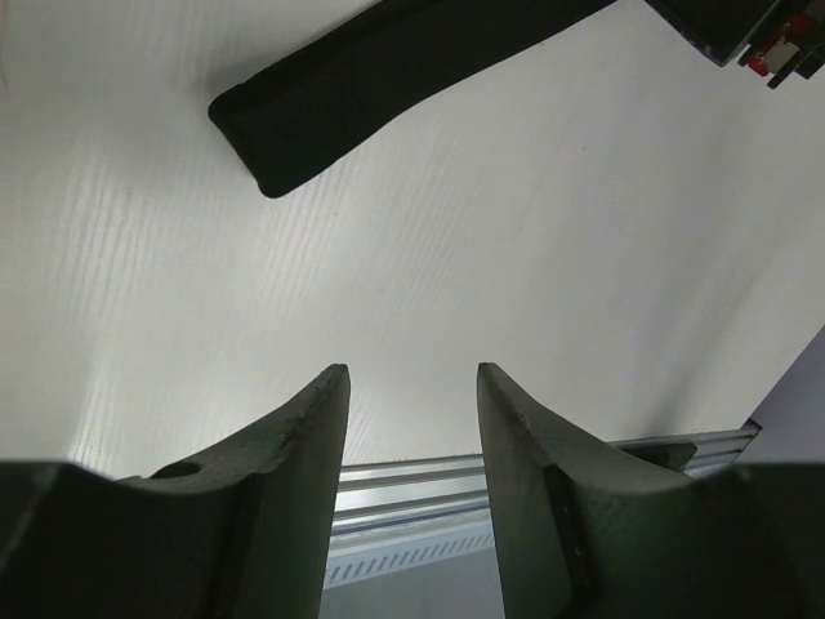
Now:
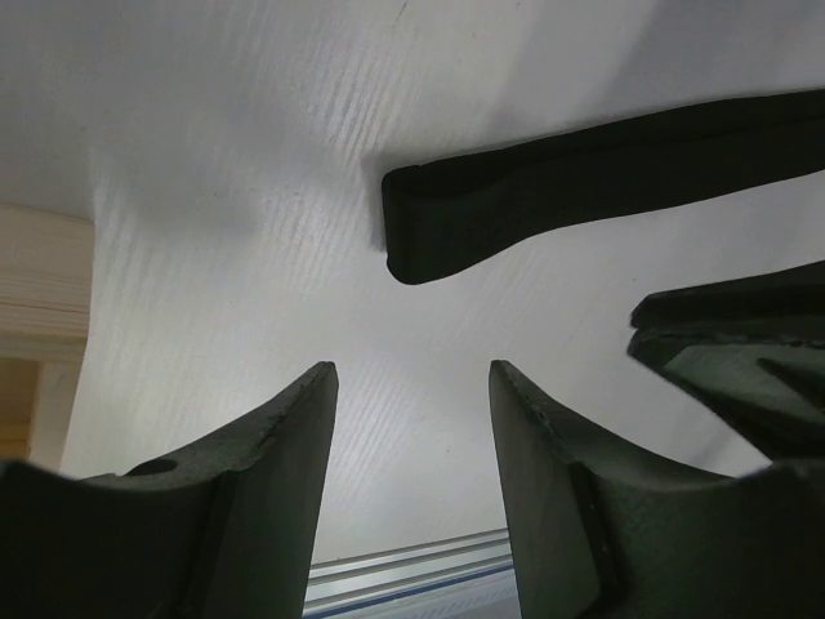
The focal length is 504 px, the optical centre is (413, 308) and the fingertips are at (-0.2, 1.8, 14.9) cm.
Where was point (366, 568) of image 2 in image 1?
[346, 483]
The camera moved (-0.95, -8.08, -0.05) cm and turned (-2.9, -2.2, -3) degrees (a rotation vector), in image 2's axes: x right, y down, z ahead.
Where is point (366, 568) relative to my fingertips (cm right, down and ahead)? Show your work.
Match in image 1: (346, 483)
Lens distortion: small
Corrected for the turn = (346, 483) rotated by (2.9, 2.2, 3) degrees = (358, 451)
Disparity in y = 451 - 568 = -117 px
Pixels from centre = 451 - 308 = 143 px
Depth = (focal length * move down - pixels from centre * move ahead) / disparity = (504 * (-8.08) - 143 * (-0.05)) / (-117) = (-4072.32 - (-7.15)) / (-117) = -4065.17 / (-117) = 34.7 cm
Right of the camera ≈ -3.3 cm
Down from the camera ≈ 18.1 cm
From the fingertips = (right, down, depth) - fingertips = (-3.3, 18.1, 34.7) - (-0.2, 1.8, 14.9) = (-3.1, 16.3, 19.8) cm
If I closed now, would that point be between the fingertips? no
